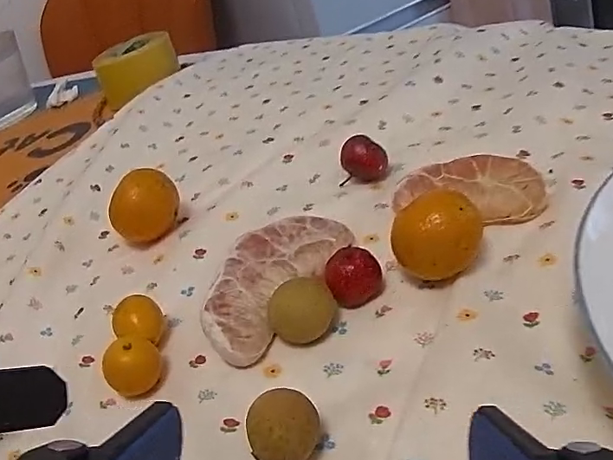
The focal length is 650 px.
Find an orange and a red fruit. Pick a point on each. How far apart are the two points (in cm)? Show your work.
Orange: pixel (436, 233), depth ≈ 25.5 cm
Red fruit: pixel (355, 280), depth ≈ 26.6 cm
Gap in the image plane ≈ 3.7 cm
Depth gap = 26.6 - 25.5 = 1.1 cm
Total distance = sqrt(gap in the image plane^2 + depth gap^2) = sqrt(3.7^2 + 1.1^2) = 3.9 cm
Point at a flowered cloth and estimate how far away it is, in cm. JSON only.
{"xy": [249, 127], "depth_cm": 45.6}
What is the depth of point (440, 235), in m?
0.255
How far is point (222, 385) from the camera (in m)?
0.253
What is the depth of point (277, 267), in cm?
28.5
